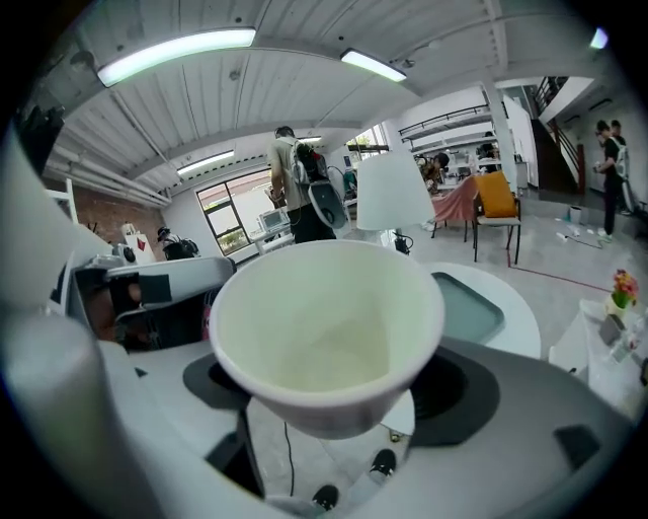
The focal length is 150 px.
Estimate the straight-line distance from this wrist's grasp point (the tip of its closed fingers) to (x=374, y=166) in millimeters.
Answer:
339

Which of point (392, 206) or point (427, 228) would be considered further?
point (427, 228)

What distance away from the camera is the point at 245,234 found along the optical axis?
4183mm

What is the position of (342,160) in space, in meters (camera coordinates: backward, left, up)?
(-4.672, -0.556, 3.305)

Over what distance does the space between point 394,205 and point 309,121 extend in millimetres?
3831

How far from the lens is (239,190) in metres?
3.795

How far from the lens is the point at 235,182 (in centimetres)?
369.0

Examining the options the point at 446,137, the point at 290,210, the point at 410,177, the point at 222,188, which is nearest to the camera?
the point at 410,177

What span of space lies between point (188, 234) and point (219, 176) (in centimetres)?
177.2

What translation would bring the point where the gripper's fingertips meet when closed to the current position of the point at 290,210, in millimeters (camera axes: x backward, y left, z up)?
(-1172, 308, 467)

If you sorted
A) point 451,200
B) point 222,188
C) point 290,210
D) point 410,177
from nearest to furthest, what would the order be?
point 410,177
point 290,210
point 451,200
point 222,188

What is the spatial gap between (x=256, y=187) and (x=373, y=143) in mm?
4011

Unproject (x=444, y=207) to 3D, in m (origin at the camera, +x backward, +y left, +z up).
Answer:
(-1.623, -1.521, 0.651)

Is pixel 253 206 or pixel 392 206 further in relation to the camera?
pixel 253 206

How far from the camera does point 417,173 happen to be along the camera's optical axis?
0.286 m

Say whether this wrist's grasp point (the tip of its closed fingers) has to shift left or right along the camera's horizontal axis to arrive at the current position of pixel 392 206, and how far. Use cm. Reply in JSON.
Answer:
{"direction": "right", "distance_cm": 14.8}

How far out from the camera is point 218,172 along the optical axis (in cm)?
330.9

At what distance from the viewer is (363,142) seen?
4.286m

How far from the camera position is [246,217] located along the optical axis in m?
4.072

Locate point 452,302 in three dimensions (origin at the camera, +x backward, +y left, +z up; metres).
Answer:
(-0.295, -0.297, -0.105)

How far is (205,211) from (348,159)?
4799 millimetres

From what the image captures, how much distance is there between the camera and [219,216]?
12.223 ft

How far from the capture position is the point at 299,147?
104.9 cm

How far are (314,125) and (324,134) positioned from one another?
2.409ft

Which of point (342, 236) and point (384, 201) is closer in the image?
point (384, 201)

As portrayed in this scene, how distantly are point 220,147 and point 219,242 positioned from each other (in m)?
2.531
